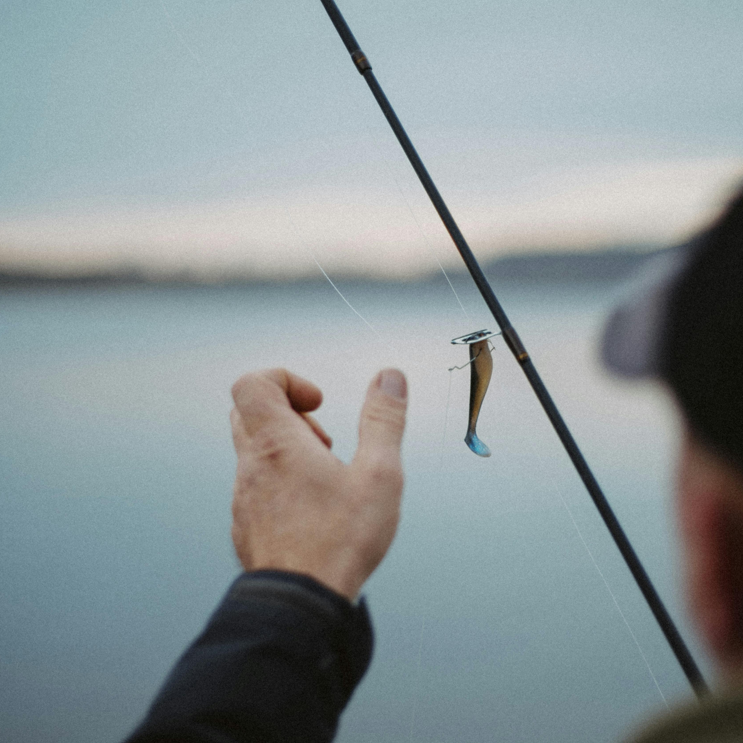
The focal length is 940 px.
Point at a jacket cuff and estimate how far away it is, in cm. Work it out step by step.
Position in the image: (313, 622)
Edge pixels: (250, 571), (368, 666)
Size in pixels = sqrt((368 - 250)^2 + (666 - 571)^2) = 151 px
Physical size ≈ 9.4 cm
Distance from the camera = focal length * physical size / size in pixels = 940 * 9.4 / 151 = 58.5 cm
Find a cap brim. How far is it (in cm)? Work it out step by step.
Position in the image: (643, 315)
Edge pixels: (620, 374), (671, 247)
Size in pixels = sqrt((671 - 620)^2 + (374 - 247)^2) = 137 px
Physical size ≈ 6.4 cm
Distance from the camera = focal length * physical size / size in pixels = 940 * 6.4 / 137 = 43.9 cm
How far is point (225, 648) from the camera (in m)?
0.553
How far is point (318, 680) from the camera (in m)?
0.570
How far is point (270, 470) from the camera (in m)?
0.651
